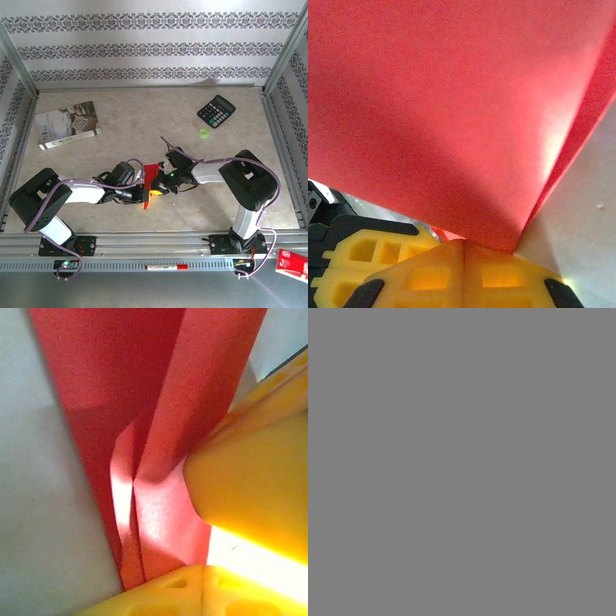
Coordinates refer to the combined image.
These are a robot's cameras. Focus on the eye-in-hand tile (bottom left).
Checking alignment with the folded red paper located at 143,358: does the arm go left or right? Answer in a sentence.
In the photo, the folded red paper located at 143,358 is found to the left of the gripper.

